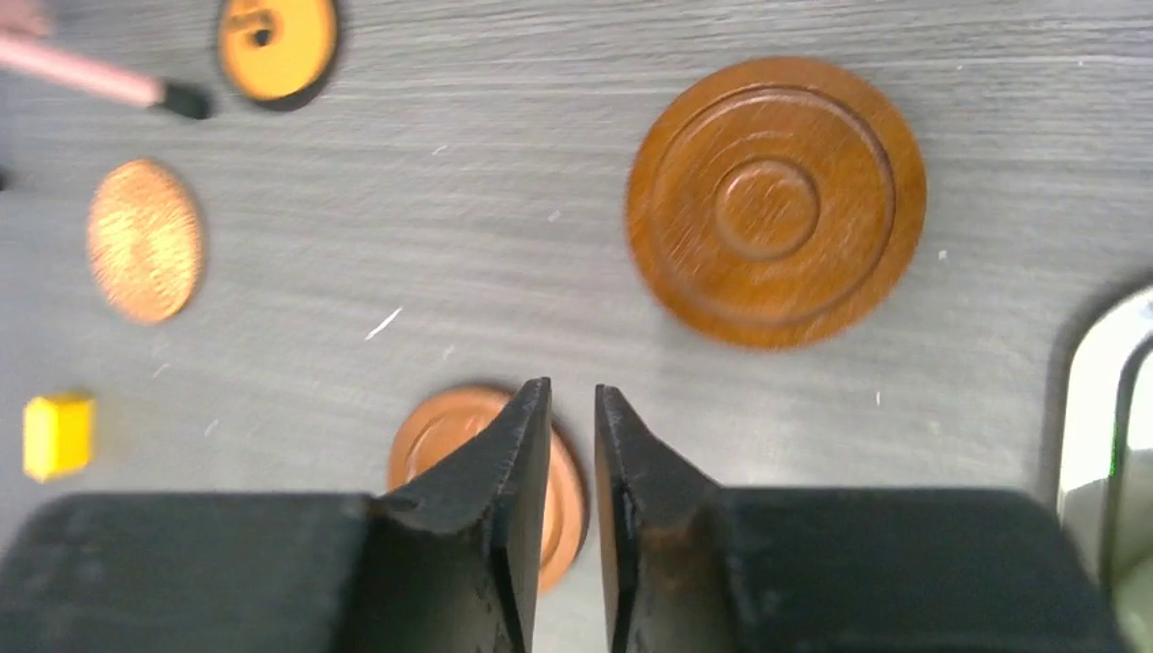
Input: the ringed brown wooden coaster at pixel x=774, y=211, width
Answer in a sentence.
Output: The span of the ringed brown wooden coaster at pixel x=774, y=211 from edge to edge is 0.110 metres.
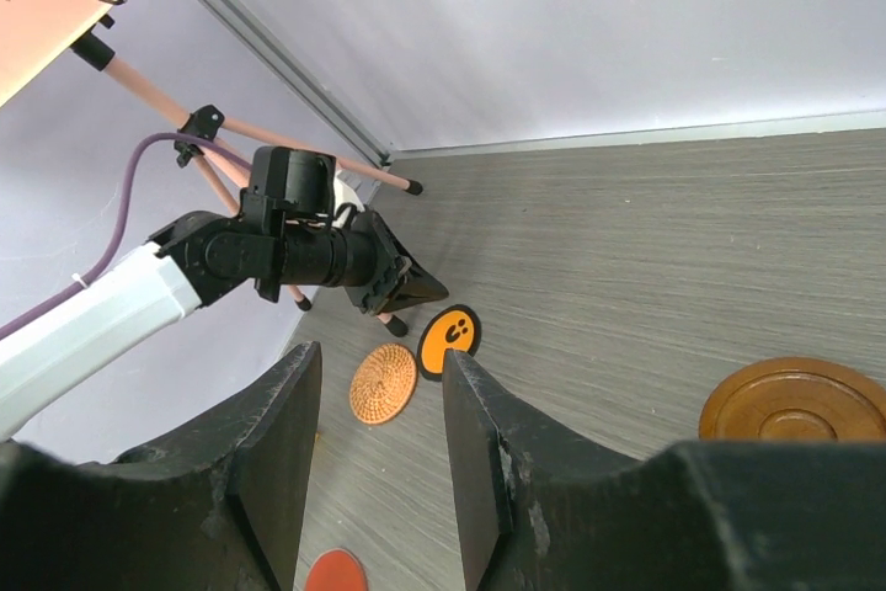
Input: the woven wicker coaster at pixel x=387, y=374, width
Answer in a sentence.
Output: The span of the woven wicker coaster at pixel x=387, y=374 from edge to edge is 0.098 metres.
